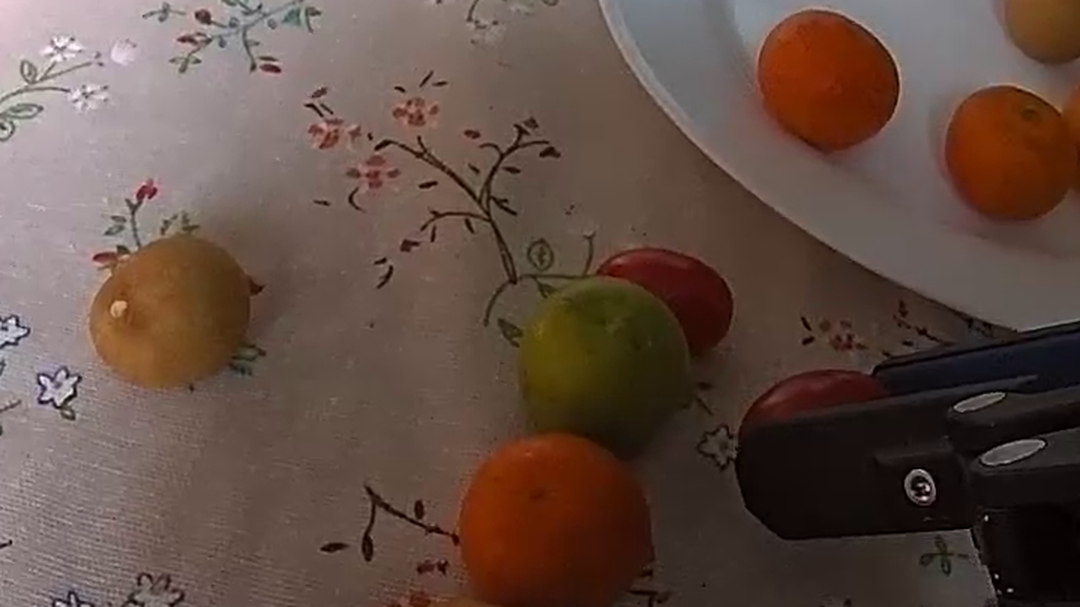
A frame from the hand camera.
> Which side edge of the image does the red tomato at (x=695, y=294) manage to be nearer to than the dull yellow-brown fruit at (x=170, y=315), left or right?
right
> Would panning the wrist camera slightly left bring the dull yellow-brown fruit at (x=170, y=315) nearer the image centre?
yes
